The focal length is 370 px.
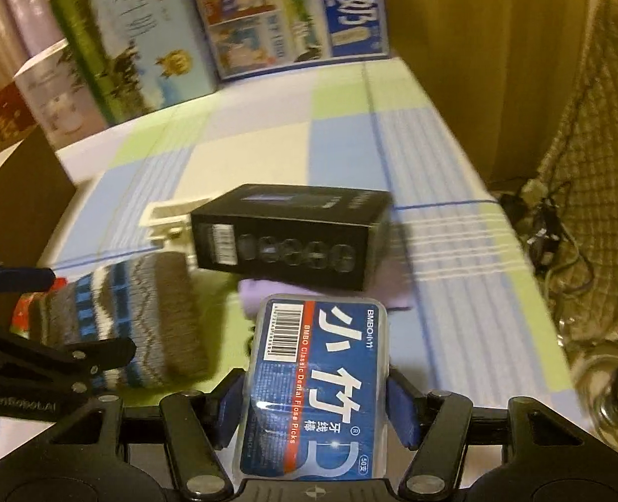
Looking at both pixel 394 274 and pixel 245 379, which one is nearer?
pixel 245 379

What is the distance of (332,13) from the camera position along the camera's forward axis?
1.605ft

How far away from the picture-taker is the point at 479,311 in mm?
235

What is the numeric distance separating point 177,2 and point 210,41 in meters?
0.10

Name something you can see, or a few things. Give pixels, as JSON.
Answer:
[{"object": "clear floss pick box", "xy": [316, 391]}]

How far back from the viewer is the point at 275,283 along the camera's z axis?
0.813 ft

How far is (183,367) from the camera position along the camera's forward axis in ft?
0.75

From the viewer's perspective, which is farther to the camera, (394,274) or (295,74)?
(295,74)

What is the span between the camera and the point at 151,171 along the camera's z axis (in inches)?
17.19

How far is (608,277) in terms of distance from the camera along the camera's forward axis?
545mm

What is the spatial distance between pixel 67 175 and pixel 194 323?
36.0 cm

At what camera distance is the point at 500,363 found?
0.21m

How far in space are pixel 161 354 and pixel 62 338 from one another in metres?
0.08

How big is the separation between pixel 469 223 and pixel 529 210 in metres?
0.46

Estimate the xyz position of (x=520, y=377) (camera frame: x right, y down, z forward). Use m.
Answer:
(0.132, 0.076, 0.197)

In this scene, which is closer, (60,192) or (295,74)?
(60,192)

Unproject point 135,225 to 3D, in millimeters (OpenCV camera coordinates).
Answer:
(-184, -30, 370)

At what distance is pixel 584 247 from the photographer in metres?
0.61
